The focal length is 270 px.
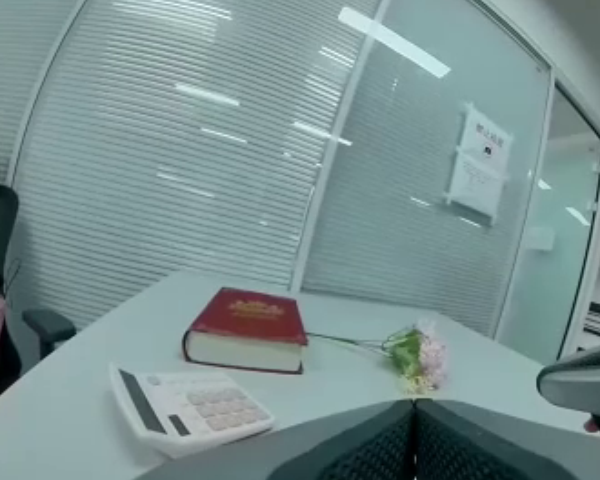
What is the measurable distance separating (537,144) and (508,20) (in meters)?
0.774

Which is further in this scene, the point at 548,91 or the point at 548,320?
the point at 548,320

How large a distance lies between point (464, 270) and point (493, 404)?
952 millimetres

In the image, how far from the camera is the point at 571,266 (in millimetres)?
1411

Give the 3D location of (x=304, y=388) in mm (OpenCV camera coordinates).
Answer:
(-5, 211, 375)

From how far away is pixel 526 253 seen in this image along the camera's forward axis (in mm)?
1337

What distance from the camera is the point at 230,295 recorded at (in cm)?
61.7

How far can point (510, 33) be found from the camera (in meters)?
1.102

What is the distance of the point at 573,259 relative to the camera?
1411 mm

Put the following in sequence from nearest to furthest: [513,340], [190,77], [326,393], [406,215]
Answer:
[326,393] < [190,77] < [406,215] < [513,340]

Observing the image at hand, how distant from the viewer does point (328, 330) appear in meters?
0.644

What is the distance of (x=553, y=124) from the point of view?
4.317 ft

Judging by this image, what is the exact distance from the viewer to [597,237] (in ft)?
4.302

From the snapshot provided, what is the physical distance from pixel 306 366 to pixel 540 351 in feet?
6.833

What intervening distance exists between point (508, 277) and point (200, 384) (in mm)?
1520

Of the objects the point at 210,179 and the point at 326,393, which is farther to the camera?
the point at 210,179

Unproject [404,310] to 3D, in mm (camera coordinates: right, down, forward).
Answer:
(394, 275, 995)

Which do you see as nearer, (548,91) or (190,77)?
(190,77)

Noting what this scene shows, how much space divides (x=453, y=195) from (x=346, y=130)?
1.823 feet

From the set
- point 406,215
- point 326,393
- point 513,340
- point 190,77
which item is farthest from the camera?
point 513,340

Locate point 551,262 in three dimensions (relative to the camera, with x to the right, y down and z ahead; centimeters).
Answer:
(175.2, 12.8, 139.4)

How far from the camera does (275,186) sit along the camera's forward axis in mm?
1012

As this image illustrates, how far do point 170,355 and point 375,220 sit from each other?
865mm
